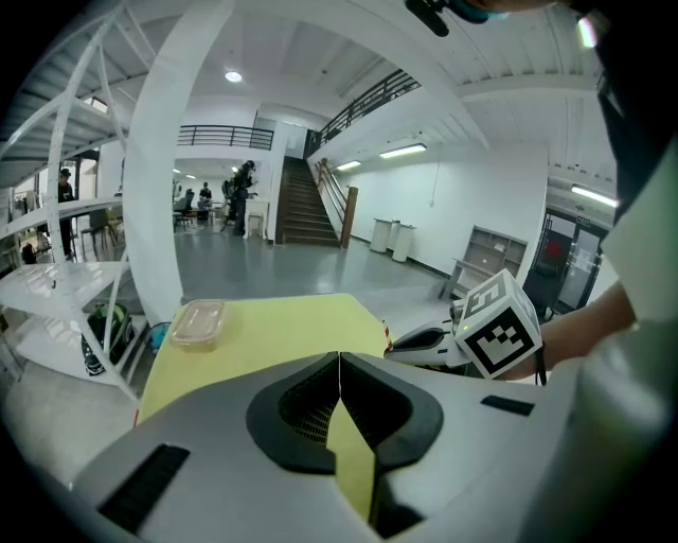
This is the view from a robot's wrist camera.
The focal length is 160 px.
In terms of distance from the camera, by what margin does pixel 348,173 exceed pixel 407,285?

Approximately 3.11 meters

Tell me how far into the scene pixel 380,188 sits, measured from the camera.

Approximately 3.94 meters

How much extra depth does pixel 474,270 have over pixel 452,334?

Approximately 1.83 meters

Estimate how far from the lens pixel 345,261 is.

Approximately 2.60 meters

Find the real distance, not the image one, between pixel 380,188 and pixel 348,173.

Approximately 1.93 meters

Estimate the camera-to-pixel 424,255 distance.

Approximately 3.09 meters

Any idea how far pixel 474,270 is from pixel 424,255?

Approximately 1.17 meters

